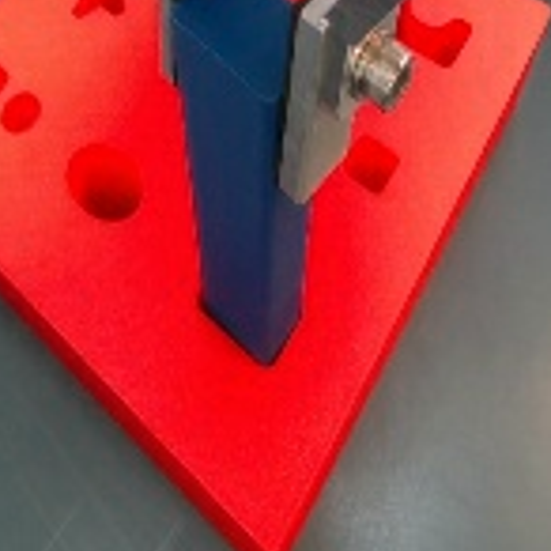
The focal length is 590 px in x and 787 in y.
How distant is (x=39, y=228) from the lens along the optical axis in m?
0.23

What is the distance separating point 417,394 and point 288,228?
12.5 cm

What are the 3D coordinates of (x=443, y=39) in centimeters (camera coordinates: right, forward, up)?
(8.0, 28.7, 8.5)

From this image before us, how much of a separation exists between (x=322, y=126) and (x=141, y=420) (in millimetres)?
120

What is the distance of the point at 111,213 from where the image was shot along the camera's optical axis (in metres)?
0.27

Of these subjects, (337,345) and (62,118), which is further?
(62,118)

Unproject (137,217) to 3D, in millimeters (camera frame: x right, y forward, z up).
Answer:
(-56, 236, 18)

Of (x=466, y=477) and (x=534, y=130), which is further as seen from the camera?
(x=534, y=130)

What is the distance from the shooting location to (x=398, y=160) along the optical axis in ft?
0.82

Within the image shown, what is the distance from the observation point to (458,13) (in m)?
0.28

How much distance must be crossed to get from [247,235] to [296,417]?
6.7 centimetres

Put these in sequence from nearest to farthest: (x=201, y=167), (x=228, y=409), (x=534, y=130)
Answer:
(x=201, y=167) → (x=228, y=409) → (x=534, y=130)

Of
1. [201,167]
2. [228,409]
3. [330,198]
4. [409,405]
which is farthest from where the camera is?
[409,405]

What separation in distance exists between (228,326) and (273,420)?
0.03 metres

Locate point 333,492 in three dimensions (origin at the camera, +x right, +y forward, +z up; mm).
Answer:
(23, 248, -66)

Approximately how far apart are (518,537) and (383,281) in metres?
0.09

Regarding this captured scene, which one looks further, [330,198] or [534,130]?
[534,130]

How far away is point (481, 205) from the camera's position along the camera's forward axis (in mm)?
302

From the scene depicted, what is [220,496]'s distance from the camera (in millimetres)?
199

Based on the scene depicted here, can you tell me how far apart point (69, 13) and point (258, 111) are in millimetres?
195

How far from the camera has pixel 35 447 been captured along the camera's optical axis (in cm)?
25.0

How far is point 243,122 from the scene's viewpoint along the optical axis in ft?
0.43

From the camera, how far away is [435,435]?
10.17 inches
